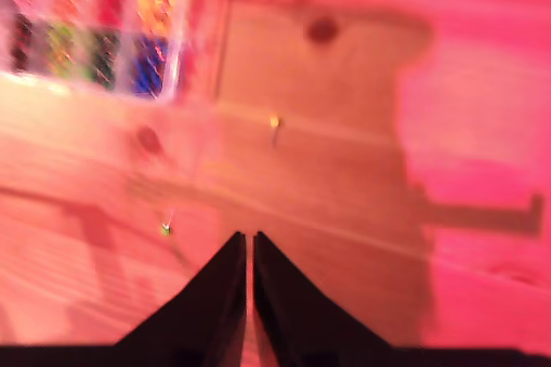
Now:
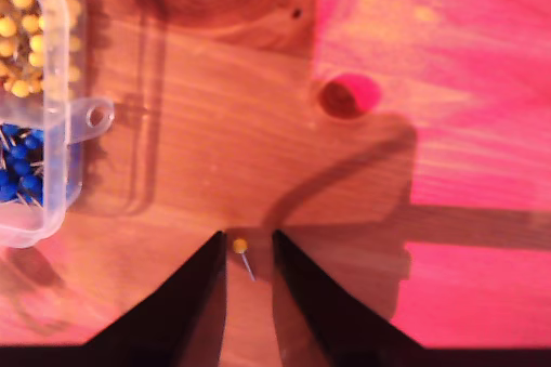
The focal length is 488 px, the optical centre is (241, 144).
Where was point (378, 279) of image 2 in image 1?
[344, 146]
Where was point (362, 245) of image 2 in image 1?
[333, 122]
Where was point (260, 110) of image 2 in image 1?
[277, 41]
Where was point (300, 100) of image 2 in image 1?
[298, 34]
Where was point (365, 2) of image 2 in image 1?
out of view
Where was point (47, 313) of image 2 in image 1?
[152, 173]
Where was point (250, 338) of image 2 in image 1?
[268, 190]
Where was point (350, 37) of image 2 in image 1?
out of view
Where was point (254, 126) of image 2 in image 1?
[274, 50]
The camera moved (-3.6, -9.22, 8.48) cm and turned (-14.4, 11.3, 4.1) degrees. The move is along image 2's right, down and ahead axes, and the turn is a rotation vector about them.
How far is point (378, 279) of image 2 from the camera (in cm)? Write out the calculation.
In image 1: (344, 146)
Lens distortion: small
Corrected for the turn = (344, 146) rotated by (14.4, -11.3, -4.1) degrees = (243, 18)
Shift in y = 18 - 279 = -261 px
Pixels from centre = 18 - 144 = -126 px
Depth = (focal length * move down - pixels from centre * move ahead) / shift = (488 * (-9.22) - (-126) * 8.48) / (-261) = (-4499.36 - (-1068.48)) / (-261) = -3430.88 / (-261) = 13.1 cm
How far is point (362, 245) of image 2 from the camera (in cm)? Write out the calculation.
In image 1: (333, 122)
Lens distortion: small
Corrected for the turn = (333, 122) rotated by (14.4, -11.3, -4.1) degrees = (231, -7)
Shift in y = -7 - 245 = -252 px
Pixels from centre = -7 - 144 = -151 px
Depth = (focal length * move down - pixels from centre * move ahead) / shift = (488 * (-9.22) - (-151) * 8.48) / (-252) = (-4499.36 - (-1280.48)) / (-252) = -3218.88 / (-252) = 12.8 cm
